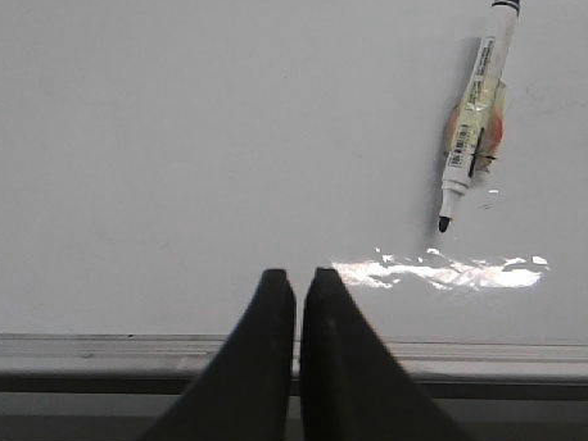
> lateral delta fingertips to the marker
(in inches)
3.8 in right.
> how much further does the gripper need to advance to be level with the marker
(in inches)
About 8.7 in.
